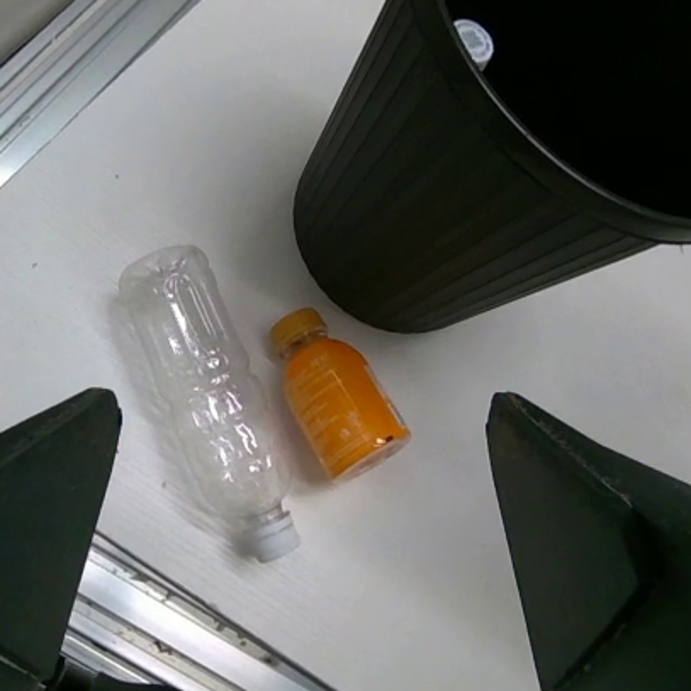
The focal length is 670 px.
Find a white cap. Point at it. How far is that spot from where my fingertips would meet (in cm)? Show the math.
Where the fingertips would meet: pixel (299, 405), depth ≈ 14.9 cm
White cap: pixel (270, 540), depth ≈ 41.7 cm
Ahead = object depth - fingertip depth = 41.7 - 14.9 = 26.8 cm
Right of the fingertips ≈ -2.8 cm
Down from the fingertips ≈ 11.5 cm
Distance = sqrt(ahead^2 + right^2 + down^2) = sqrt(26.8^2 + (-2.8)^2 + 11.5^2) = 29.3 cm
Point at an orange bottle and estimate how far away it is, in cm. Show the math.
Position in the image: (353, 426)
Edge pixels: (294, 412), (369, 367)
Apparent span = sqrt((369 - 294)^2 + (412 - 367)^2) = 87 px
True span ≈ 5.9 cm
Depth = focal length * true span / apparent span = 670 * 5.9 / 87 = 45.4 cm
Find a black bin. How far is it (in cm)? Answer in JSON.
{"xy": [635, 116], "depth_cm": 43.6}
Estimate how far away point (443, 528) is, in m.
0.504
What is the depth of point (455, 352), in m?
0.550
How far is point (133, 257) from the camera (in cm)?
48.1
